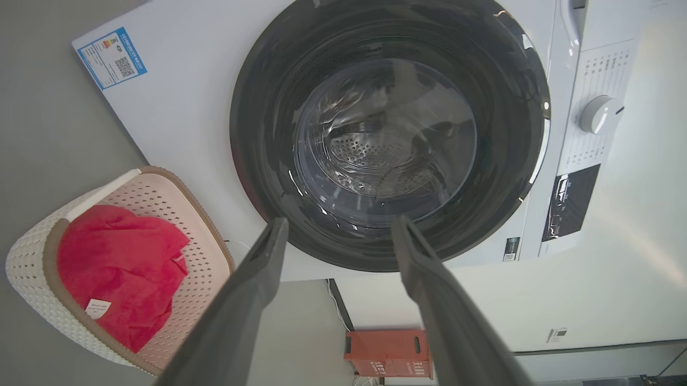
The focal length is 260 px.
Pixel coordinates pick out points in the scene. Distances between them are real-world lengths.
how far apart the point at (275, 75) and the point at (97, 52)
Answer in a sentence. The straight-line distance between the point at (275, 75) and the point at (97, 52) is 30.3 centimeters.
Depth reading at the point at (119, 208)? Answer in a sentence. Judging by eye, the point at (119, 208) is 40.5 centimeters from the camera.
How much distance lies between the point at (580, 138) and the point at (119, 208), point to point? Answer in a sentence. The distance from the point at (580, 138) to the point at (119, 208) is 74.0 centimeters.
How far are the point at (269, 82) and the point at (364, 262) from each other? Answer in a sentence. From the point at (269, 82) to the point at (364, 262) it is 37.6 centimeters.
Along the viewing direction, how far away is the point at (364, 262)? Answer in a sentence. From where the picture was taken, the point at (364, 262) is about 53.2 centimeters away.
